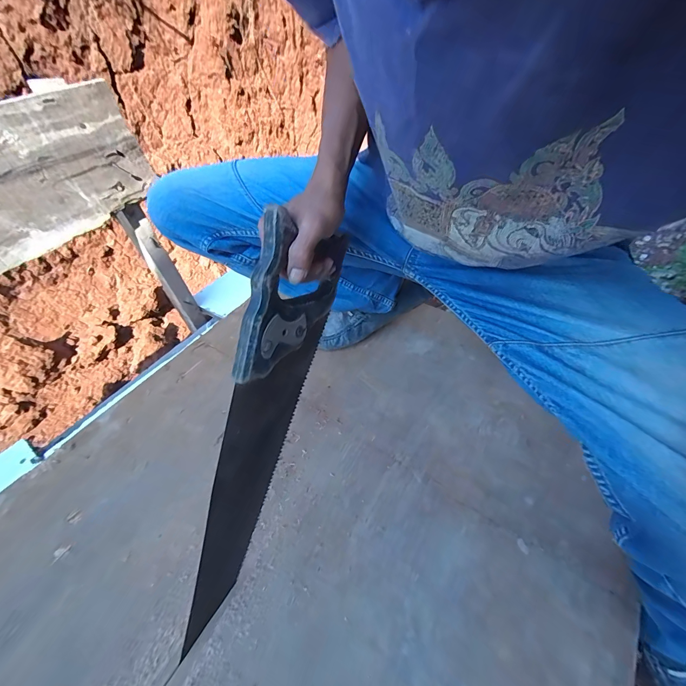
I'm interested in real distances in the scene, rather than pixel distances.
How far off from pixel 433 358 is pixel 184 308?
587 mm

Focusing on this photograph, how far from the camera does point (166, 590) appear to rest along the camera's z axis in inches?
15.57

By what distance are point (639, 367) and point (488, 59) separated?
231 millimetres

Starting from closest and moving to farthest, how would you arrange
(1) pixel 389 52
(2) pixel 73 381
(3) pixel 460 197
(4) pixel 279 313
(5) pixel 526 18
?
(5) pixel 526 18, (1) pixel 389 52, (3) pixel 460 197, (4) pixel 279 313, (2) pixel 73 381

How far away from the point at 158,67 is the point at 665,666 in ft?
7.200

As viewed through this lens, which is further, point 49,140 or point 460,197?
point 49,140

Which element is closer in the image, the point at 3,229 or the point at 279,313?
the point at 279,313

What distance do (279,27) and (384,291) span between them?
5.722 feet

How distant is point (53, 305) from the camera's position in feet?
4.572

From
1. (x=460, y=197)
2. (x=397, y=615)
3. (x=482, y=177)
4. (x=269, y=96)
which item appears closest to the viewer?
(x=482, y=177)

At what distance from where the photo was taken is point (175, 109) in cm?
141.6

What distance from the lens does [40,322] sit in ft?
4.523

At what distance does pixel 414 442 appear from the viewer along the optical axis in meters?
0.506

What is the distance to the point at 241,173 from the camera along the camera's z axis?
16.71 inches

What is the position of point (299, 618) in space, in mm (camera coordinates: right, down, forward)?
(-51, 325, 373)

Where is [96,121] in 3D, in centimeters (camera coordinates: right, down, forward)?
(-38.3, -34.3, 48.9)

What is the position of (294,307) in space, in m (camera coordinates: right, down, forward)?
(-0.053, -0.039, 0.340)

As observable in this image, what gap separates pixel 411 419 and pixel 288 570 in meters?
0.278

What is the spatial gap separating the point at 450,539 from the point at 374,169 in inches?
19.41

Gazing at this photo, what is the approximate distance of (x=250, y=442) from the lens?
350mm

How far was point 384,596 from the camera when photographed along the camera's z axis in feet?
1.251

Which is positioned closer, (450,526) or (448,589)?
(448,589)

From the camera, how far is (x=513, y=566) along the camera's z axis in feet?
1.289
